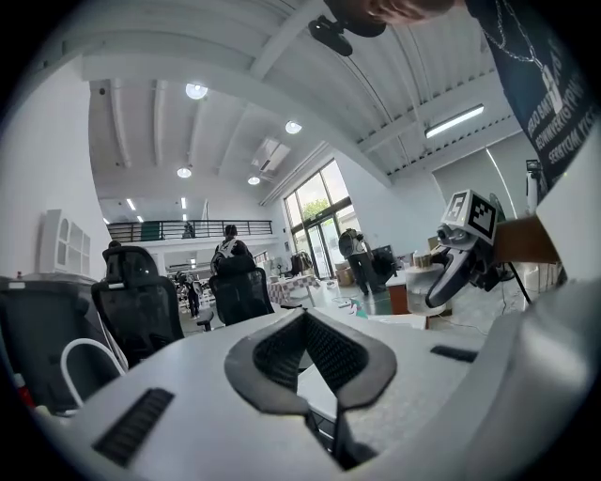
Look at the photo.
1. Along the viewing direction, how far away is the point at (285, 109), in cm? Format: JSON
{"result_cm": 108.8}
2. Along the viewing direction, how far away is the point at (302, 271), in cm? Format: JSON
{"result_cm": 590.9}
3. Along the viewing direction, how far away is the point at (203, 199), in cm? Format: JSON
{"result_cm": 608.4}
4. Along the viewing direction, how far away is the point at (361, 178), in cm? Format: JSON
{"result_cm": 407.9}
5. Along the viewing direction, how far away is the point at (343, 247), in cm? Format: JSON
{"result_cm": 304.8}
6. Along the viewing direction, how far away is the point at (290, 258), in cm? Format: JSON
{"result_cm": 665.1}
